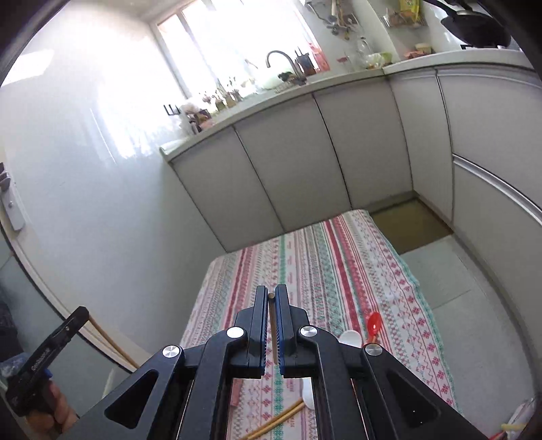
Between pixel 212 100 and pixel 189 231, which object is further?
pixel 212 100

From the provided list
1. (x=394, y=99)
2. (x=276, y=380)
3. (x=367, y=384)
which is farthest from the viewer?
(x=394, y=99)

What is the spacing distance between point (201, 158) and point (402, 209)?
45.85 inches

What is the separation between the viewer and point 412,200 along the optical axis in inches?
41.41

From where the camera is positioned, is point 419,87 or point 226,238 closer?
point 419,87

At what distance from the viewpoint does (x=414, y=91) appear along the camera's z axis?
0.552m

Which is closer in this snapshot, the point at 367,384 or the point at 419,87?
the point at 367,384

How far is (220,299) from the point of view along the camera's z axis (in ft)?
1.972

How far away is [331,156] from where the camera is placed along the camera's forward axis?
0.951 m

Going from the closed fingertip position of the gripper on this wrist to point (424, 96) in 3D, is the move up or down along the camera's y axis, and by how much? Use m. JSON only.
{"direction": "up", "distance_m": 0.586}

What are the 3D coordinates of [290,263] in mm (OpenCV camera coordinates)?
(52, 75, 606)

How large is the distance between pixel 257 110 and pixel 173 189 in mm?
580

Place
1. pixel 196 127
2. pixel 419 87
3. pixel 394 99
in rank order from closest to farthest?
pixel 419 87 < pixel 394 99 < pixel 196 127

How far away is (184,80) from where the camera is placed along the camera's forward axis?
49.40 inches

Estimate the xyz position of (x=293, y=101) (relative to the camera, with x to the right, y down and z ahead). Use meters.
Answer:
(0.097, -0.628, 0.811)

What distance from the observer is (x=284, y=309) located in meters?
0.095

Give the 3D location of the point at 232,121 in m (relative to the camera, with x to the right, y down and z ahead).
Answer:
(-0.188, -0.552, 0.866)

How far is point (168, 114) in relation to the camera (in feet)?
3.503

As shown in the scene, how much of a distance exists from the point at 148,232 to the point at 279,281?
580 millimetres

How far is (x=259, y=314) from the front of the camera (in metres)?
0.093

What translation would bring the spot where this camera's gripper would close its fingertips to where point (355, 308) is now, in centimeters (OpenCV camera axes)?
(17.4, 11.3, 26.7)

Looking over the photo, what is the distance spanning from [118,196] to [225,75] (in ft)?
4.253

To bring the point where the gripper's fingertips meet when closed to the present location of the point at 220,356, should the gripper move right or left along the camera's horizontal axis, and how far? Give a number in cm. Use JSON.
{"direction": "left", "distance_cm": 1.9}

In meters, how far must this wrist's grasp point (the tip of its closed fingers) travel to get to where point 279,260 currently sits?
0.509

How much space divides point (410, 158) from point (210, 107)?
1.416 metres

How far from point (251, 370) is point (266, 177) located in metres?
1.035

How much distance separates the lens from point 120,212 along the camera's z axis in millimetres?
628
